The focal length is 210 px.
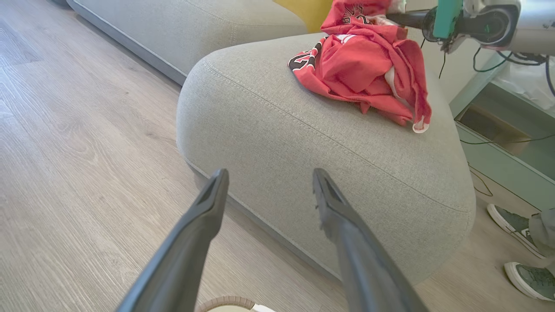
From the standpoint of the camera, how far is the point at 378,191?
287mm

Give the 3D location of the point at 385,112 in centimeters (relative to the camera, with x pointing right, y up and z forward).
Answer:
(17.0, 5.7, 32.6)

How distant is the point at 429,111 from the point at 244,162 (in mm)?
296

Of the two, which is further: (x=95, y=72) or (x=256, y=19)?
(x=95, y=72)

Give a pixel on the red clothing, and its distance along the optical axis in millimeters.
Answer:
[364, 65], 282 millimeters

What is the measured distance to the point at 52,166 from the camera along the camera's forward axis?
1.585 ft

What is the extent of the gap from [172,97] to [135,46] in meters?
0.27

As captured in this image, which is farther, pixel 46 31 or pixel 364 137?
pixel 46 31

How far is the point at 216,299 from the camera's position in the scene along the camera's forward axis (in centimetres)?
27.6

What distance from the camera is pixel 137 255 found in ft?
1.35

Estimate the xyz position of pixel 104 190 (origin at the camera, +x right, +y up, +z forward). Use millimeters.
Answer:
(-399, -96, 483)

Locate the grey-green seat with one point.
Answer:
[303, 143]

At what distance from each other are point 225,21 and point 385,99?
0.52 meters

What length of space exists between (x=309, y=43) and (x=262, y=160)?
0.34 metres

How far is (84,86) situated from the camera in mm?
710

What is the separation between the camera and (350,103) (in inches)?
13.32

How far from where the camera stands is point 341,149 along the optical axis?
0.979 feet

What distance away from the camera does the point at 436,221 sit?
0.28 m

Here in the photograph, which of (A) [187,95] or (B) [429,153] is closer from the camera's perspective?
(B) [429,153]
